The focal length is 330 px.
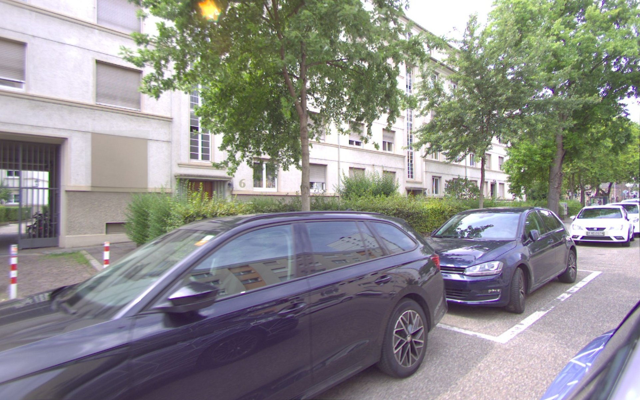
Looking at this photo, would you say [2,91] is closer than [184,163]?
Yes

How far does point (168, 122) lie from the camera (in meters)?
14.2

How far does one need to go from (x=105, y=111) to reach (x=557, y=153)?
26.5 m

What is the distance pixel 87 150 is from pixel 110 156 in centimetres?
78

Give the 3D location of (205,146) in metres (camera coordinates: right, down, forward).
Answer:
(-5.43, -2.45, 15.68)

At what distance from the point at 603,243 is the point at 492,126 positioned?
5767mm

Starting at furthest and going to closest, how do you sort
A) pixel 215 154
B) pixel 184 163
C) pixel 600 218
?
pixel 215 154 > pixel 184 163 > pixel 600 218

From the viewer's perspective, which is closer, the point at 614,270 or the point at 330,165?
the point at 614,270

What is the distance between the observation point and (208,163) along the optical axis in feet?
51.1

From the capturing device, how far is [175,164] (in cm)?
1441

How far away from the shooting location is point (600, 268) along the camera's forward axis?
24.7 feet

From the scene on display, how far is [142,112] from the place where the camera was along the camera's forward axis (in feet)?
44.0

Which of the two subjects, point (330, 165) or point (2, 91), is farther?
point (330, 165)

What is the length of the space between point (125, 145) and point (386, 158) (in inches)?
660

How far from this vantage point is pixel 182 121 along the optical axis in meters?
14.7

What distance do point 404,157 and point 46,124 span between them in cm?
2148

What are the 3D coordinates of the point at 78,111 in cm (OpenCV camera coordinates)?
(-889, -313, 1204)

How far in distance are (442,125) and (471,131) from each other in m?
3.13

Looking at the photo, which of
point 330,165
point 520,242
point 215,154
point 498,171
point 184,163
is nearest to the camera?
point 520,242

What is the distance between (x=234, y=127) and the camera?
9522 millimetres

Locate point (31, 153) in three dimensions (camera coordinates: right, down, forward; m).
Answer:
(-13.54, -2.09, 15.32)

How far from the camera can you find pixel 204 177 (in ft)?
49.1

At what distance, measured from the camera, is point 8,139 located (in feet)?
36.8
